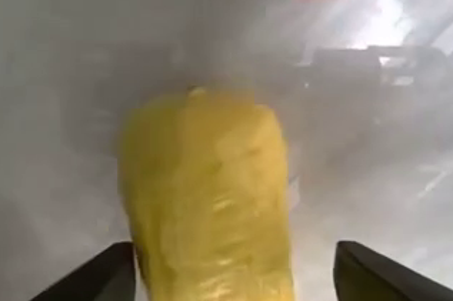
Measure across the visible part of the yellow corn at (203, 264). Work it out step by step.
Real size ~ 3.2 cm
Edge pixels: (141, 267), (291, 260)
Size in the image = sqrt((291 - 141)**2 + (267 - 260)**2) = 150 px
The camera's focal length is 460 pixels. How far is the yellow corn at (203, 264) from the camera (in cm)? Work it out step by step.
Distance from the camera = focal length * real size / size in the image = 460 * 3.2 / 150 = 9.8 cm
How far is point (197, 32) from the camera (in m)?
0.105
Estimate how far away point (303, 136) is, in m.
0.114
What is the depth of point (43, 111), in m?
0.114
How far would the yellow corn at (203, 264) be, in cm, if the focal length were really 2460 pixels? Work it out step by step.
Distance from the camera = focal length * real size / size in the image = 2460 * 3.2 / 150 = 52.5 cm
